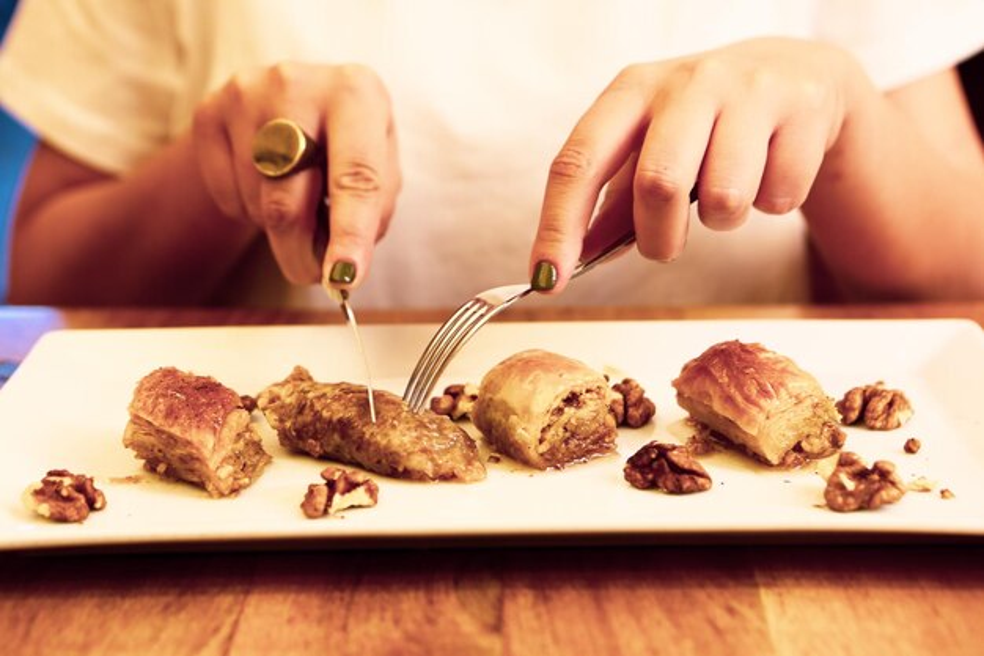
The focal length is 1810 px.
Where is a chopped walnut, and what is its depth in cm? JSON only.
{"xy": [862, 485], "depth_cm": 56.6}
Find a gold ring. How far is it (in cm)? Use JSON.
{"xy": [283, 148], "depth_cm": 69.5}
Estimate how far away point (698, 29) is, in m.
0.88
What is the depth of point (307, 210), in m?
0.71
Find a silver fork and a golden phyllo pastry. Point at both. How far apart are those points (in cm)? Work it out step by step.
Silver fork: at (477, 321), depth ≈ 66.0 cm
Golden phyllo pastry: at (363, 438), depth ≈ 61.0 cm
Difference across the image ≈ 5.4 cm
Depth difference = 66.0 - 61.0 = 5.0 cm
Straight-line distance = √(difference across the image² + depth difference²) = √(5.4² + 5.0²) = 7.4 cm
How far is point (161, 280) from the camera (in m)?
0.90
